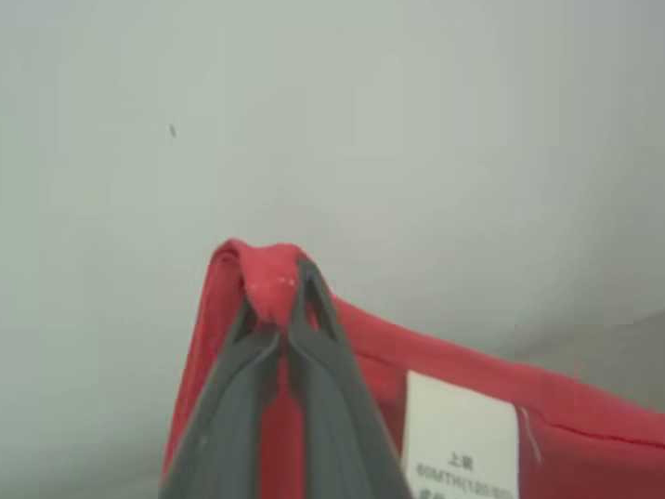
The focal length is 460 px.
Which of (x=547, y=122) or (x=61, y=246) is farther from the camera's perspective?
(x=547, y=122)

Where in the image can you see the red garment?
(611, 485)

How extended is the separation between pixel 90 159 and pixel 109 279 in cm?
11.4

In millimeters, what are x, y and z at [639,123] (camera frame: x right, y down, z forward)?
(412, -171, 648)

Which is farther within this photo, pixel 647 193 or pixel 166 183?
pixel 647 193

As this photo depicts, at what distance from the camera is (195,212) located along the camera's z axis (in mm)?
419

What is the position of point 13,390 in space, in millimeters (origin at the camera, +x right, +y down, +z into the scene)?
(-314, 140, 398)

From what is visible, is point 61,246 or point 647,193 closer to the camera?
point 61,246

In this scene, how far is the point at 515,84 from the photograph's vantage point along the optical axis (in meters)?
0.533

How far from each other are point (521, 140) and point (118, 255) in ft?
1.567

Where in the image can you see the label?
(462, 466)

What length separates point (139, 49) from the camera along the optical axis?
0.351 m

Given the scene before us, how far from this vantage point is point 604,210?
0.683 meters

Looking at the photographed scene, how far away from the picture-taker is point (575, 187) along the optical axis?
2.098 feet

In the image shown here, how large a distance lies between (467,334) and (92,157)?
532mm

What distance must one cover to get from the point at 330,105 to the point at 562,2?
11.67 inches

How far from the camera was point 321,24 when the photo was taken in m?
0.412

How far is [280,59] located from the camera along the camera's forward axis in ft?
1.333

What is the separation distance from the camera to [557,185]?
62.3 cm
